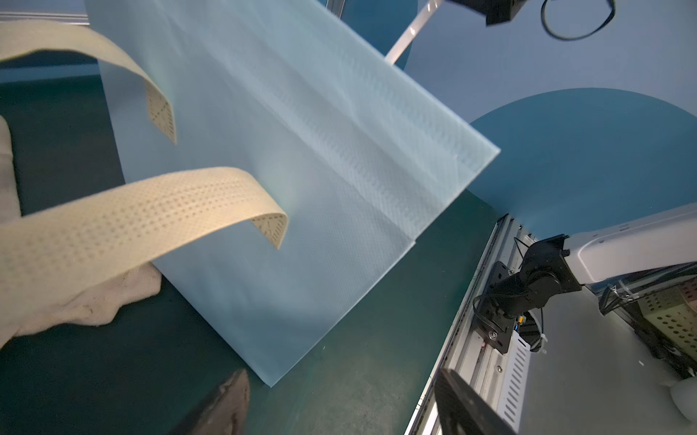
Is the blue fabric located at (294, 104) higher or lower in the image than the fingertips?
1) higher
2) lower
1
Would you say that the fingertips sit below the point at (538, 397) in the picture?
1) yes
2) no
2
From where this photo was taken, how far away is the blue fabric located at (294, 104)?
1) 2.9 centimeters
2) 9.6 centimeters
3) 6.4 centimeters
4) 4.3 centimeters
2
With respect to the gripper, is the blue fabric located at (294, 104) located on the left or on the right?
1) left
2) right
1
